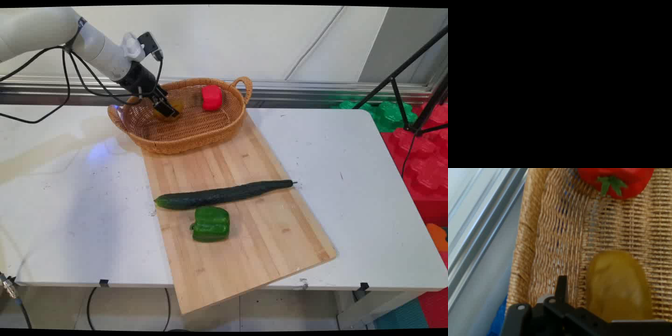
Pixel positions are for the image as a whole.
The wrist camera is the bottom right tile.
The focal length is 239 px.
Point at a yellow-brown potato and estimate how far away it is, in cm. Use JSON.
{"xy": [619, 284], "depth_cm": 18.2}
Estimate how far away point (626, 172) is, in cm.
21.2
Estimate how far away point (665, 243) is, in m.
0.242
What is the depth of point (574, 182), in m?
0.258
